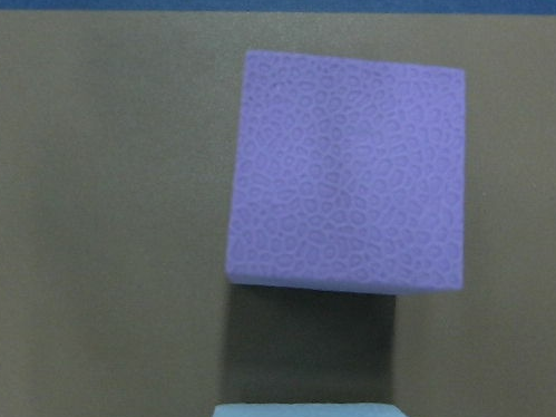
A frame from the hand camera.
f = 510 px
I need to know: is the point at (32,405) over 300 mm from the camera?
Nope.
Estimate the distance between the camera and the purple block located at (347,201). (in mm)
It's 136 mm away.
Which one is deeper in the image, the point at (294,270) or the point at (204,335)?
The point at (204,335) is further away.
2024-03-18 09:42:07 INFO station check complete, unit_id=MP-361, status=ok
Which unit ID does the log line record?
MP-361
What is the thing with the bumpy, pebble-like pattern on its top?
A purple block
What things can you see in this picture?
A purple block, a grey surface, a blue strip along the top edge and part of a light blue object at the bottom edge.
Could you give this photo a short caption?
A textured purple block seen from above on a plain grey surface.
